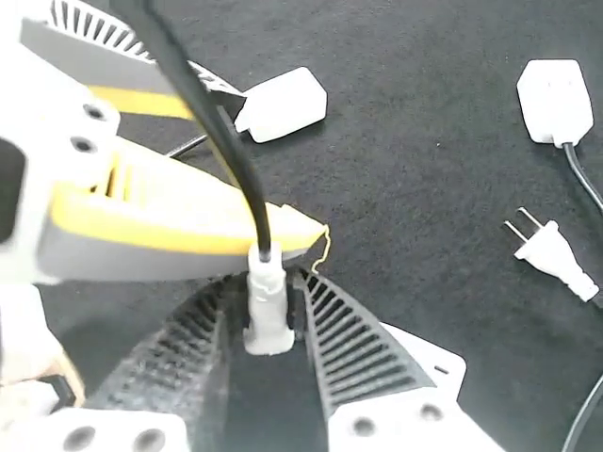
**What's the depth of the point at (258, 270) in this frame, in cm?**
10.1

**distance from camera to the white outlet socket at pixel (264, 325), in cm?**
11.7

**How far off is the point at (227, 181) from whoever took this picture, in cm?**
24.9

